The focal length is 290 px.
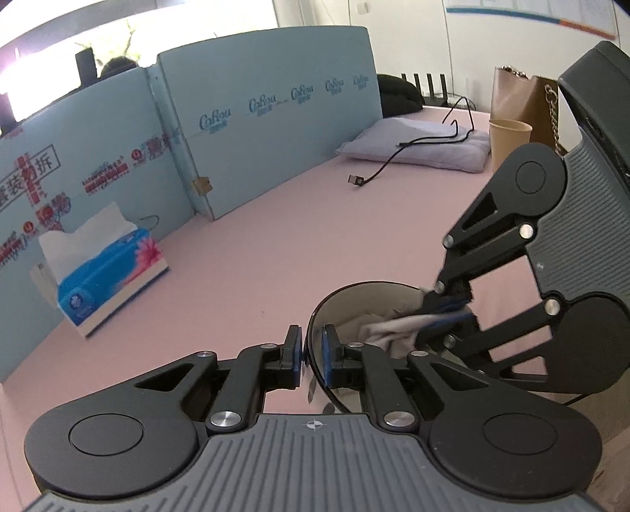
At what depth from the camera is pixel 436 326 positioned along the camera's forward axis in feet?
0.519

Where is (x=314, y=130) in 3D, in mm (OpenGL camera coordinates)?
(-1, 252, -517)

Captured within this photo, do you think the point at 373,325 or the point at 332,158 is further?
the point at 332,158

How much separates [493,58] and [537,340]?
1.985 meters

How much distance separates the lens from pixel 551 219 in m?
0.104

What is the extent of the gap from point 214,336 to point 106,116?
353 millimetres

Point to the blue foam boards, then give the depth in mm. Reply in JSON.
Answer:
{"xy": [275, 130], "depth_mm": 461}

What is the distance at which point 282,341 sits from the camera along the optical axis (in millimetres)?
244

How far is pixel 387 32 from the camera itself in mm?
1580

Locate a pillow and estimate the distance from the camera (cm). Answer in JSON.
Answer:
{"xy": [417, 151], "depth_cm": 46.7}

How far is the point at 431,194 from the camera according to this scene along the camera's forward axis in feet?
1.289

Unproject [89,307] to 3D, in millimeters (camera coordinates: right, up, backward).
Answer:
(-271, -51, -277)

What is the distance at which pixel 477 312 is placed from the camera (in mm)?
223

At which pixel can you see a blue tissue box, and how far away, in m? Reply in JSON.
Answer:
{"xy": [104, 271], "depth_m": 0.288}

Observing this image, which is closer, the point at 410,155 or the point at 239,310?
the point at 239,310

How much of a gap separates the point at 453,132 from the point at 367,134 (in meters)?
0.179

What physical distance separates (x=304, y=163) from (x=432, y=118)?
1.583 feet

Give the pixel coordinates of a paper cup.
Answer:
[508,144]

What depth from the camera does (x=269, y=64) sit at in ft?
1.316

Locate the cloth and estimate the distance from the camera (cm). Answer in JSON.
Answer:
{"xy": [388, 329], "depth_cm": 17.3}

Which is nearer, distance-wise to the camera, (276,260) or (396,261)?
(396,261)

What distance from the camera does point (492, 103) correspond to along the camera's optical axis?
49.4 centimetres
